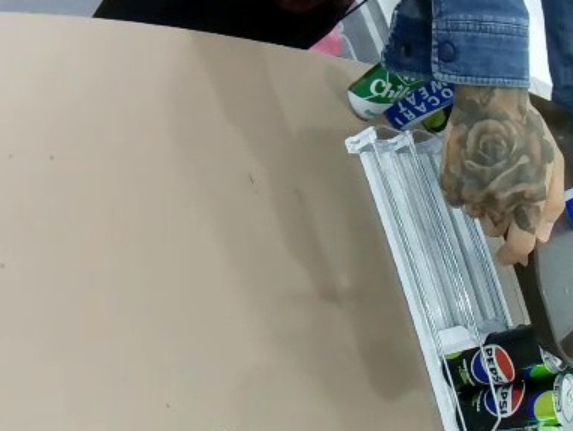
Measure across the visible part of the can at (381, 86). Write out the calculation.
Actual span ≈ 4.9 cm
Endpoints: (369, 70), (394, 103)
Span in the image = sqrt((394 - 369)^2 + (103 - 70)^2) = 41 px
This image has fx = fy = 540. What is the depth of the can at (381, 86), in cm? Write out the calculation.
Depth = focal length * actual span / span in the image = 540 * 4.9 / 41 = 64.5 cm
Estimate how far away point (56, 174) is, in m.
0.380
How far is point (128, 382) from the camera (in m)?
0.378
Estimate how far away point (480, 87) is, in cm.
39.3
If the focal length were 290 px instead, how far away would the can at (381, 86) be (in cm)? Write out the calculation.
Depth = focal length * actual span / span in the image = 290 * 4.9 / 41 = 34.7 cm
